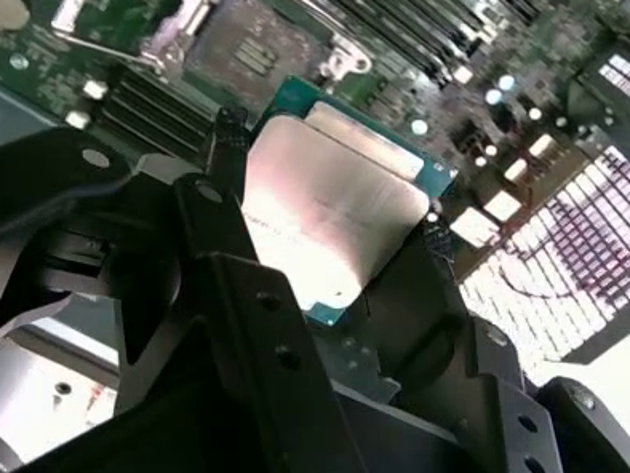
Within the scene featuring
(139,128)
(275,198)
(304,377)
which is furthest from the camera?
(139,128)

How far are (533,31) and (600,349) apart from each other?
16.6cm

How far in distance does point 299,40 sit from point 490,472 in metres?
0.27

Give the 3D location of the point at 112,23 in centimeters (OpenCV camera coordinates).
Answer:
(-10.2, -10.7, 31.3)

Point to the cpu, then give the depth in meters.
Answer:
(333, 197), 0.144 meters

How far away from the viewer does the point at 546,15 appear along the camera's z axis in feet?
1.06

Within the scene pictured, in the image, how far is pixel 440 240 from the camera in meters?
0.15

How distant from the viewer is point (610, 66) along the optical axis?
0.32 meters

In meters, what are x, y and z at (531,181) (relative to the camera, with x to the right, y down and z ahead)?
(0.117, -0.030, 0.353)

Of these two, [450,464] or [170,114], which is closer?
[450,464]

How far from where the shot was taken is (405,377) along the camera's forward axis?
130 mm

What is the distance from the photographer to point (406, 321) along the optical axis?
13.7cm

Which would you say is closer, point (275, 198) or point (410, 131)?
point (275, 198)

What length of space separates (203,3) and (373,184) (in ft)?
0.66

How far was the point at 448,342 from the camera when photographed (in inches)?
4.86

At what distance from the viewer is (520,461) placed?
0.276 feet

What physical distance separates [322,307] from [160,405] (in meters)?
0.09

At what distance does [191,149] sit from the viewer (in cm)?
35.0
